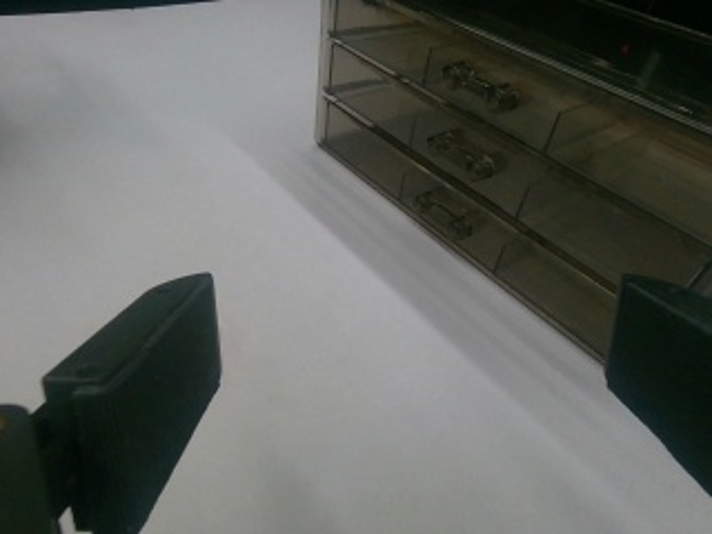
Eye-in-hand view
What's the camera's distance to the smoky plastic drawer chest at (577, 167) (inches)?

7.4 inches

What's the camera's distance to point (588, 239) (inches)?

7.6 inches

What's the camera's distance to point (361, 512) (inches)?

6.1 inches

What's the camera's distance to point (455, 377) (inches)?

7.7 inches

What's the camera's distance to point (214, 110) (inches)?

13.6 inches

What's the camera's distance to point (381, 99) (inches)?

10.2 inches

